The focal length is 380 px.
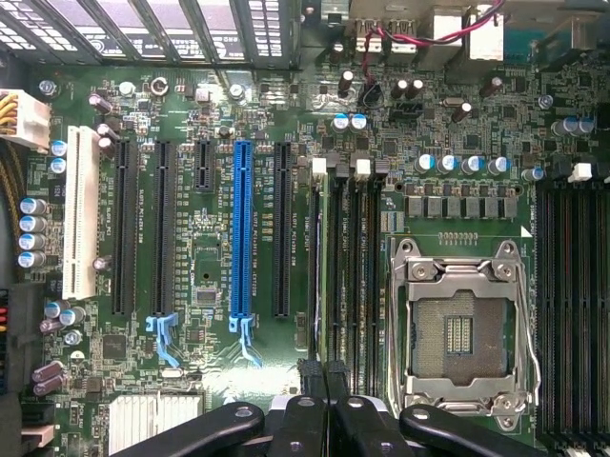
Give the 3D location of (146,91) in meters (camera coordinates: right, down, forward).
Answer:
(-0.086, -0.076, 0.202)

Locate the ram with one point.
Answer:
(324, 268)

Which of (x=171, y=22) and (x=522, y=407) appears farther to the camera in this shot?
(x=522, y=407)

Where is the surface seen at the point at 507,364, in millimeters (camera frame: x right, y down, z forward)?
(110, 71, 202)

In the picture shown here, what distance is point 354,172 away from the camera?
0.647 feet

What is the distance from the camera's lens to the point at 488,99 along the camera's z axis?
20.9 cm

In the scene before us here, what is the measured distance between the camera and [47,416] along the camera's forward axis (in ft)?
0.631

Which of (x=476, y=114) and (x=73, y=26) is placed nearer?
(x=73, y=26)

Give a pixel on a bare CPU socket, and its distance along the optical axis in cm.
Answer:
(457, 328), 20.1 cm

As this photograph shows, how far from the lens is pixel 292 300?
0.201 meters

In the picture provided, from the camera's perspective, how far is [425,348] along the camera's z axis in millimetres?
200

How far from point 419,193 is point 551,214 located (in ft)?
0.245

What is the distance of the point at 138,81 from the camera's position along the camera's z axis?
202 millimetres

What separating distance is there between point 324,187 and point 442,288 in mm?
82

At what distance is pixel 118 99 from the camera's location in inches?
7.92

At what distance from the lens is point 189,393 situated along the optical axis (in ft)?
0.648

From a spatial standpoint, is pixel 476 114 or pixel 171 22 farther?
pixel 476 114

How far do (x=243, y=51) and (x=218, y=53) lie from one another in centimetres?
1.4

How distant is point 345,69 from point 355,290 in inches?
4.77
